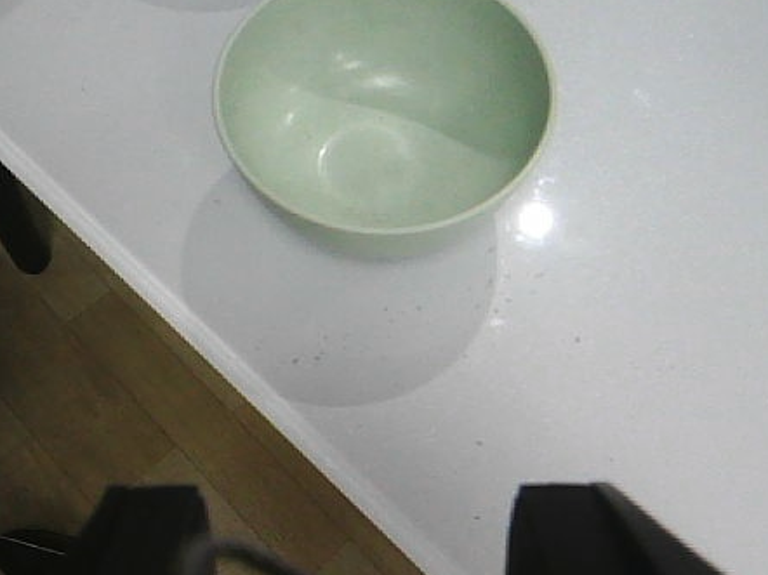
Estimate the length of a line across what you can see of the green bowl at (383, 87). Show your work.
Real span ≈ 12.7 cm
Edge pixels: (216, 98), (549, 98)
Span in the image = 549 − 216 = 333 px
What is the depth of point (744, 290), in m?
0.358
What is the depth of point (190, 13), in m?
0.427
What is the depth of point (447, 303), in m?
0.357
